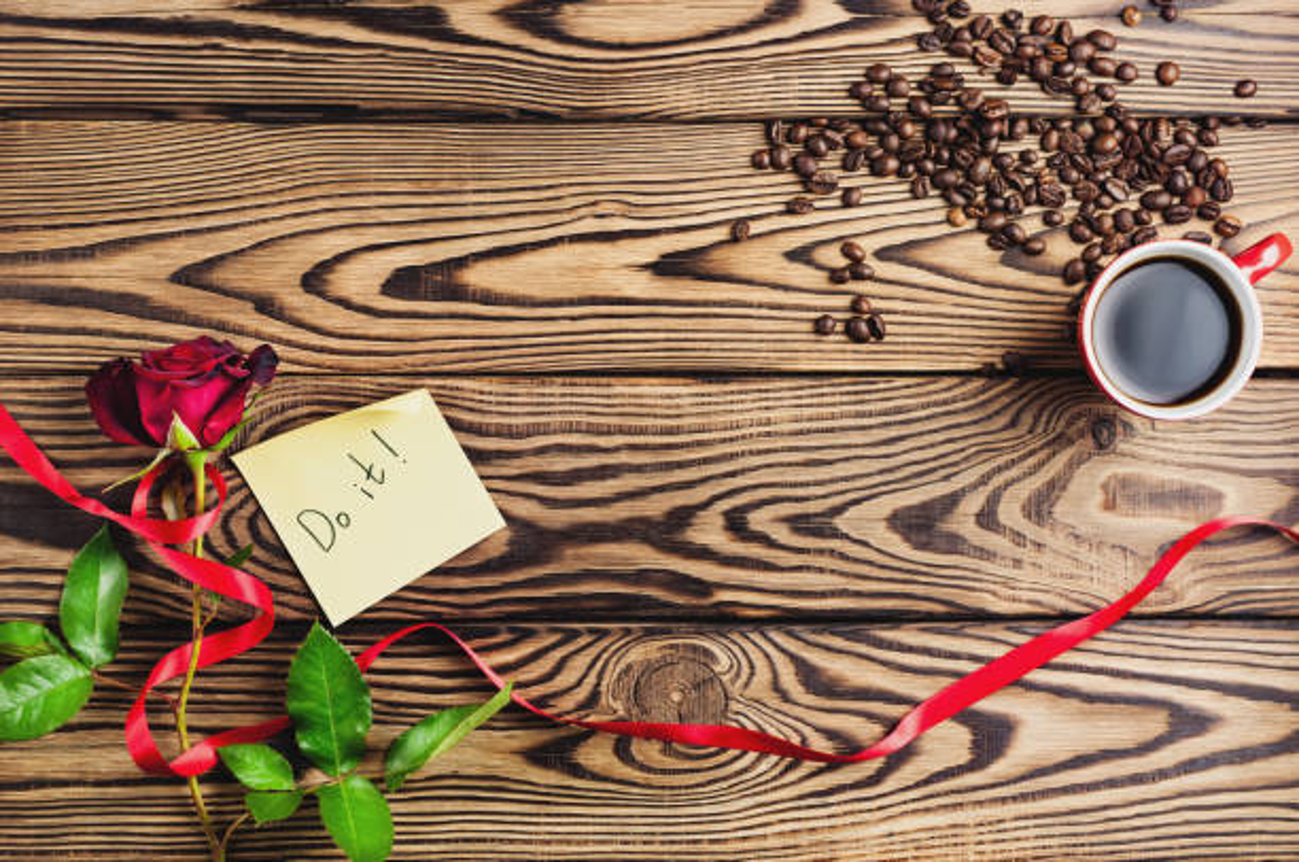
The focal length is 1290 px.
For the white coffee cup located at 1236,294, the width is 6.9 cm.
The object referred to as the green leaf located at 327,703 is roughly 5.8 cm long.
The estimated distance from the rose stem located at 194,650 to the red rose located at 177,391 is 10.4 cm.
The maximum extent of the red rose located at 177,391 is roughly 7.0 cm.
